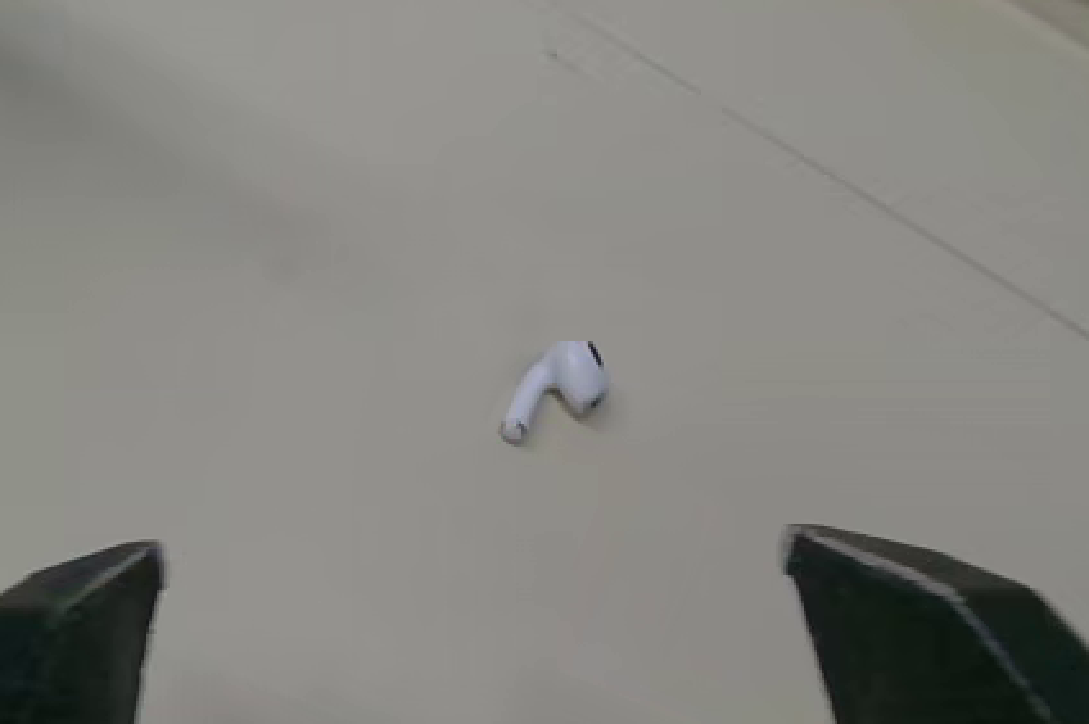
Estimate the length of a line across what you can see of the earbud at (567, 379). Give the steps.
Physical span ≈ 2.5 cm
Edges: (508, 406), (603, 364)
Span in the image = √((603 − 508)² + (406 − 364)²) = 104 px
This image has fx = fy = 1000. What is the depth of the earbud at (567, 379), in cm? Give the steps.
Distance = focal length × physical span / span in the image = 1000 × 2.5 / 104 = 24.0 cm
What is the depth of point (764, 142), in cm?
30.1
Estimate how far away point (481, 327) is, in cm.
23.9
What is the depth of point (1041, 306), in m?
0.290
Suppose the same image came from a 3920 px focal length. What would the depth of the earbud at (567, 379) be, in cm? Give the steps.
Distance = focal length × physical span / span in the image = 3920 × 2.5 / 104 = 94.2 cm
